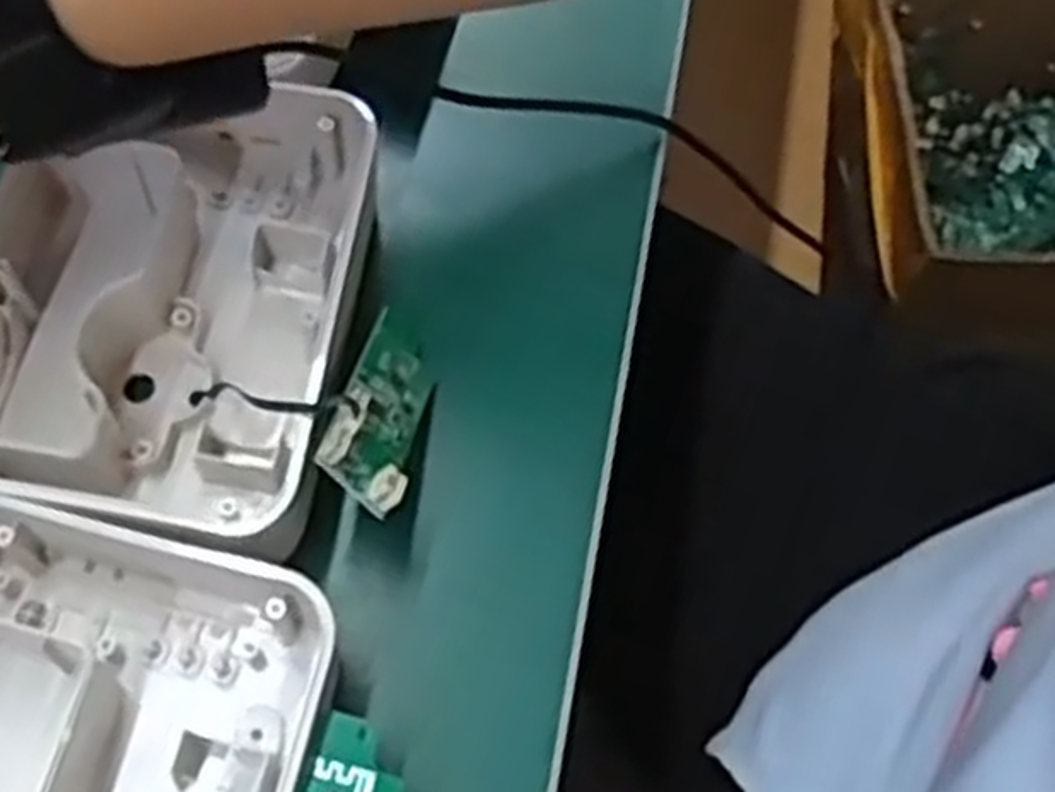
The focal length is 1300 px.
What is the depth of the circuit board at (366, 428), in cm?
33.7
